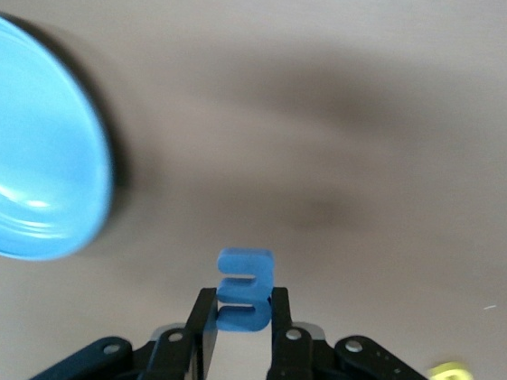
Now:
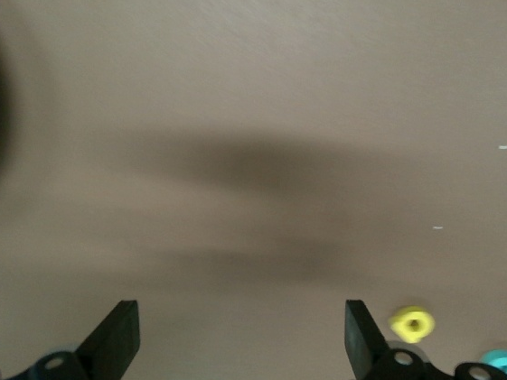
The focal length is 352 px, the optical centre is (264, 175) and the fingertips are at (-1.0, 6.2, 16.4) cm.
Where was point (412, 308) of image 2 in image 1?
[453, 365]
